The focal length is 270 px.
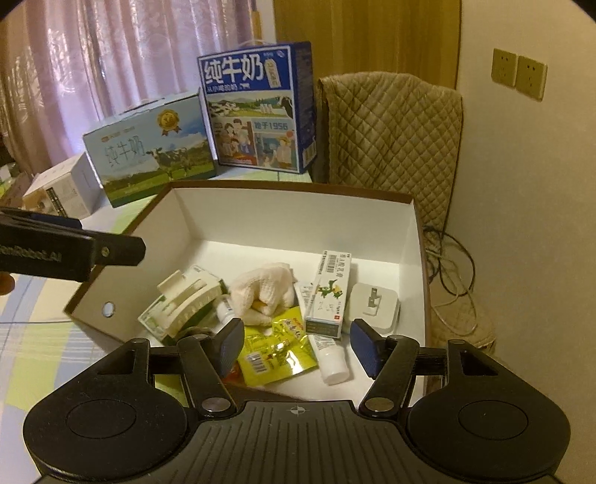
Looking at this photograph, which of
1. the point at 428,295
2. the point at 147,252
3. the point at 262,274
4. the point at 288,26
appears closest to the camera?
the point at 428,295

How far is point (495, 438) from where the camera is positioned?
0.124 ft

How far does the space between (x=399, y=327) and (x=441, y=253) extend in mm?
632

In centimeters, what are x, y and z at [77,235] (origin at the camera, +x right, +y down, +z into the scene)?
(-10.6, -1.1, 10.4)

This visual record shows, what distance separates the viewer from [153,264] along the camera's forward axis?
1.180 feet

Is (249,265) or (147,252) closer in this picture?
(147,252)

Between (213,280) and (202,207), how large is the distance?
121 millimetres

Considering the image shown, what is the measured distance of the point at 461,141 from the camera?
26.16 inches

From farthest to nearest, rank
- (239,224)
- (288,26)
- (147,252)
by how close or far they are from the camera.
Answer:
(288,26), (239,224), (147,252)

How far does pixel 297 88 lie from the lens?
0.45 m

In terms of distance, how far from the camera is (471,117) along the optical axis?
588 mm

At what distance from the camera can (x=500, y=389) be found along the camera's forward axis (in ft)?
0.17

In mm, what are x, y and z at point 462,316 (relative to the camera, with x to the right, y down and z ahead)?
(451, 160, 657)

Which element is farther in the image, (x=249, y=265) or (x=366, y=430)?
(x=249, y=265)

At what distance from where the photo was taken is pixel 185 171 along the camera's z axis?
0.57 meters

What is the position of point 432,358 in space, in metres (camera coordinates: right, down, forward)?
(0.045, 0.033, 0.081)

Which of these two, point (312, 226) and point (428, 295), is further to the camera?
point (312, 226)

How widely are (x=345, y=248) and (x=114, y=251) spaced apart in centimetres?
30.6

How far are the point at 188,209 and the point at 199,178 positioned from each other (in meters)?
0.22

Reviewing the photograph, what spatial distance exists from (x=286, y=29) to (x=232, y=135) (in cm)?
28.4

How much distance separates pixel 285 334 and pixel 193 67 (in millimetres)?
1436

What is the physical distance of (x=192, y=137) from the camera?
522 millimetres

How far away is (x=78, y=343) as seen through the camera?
316 millimetres
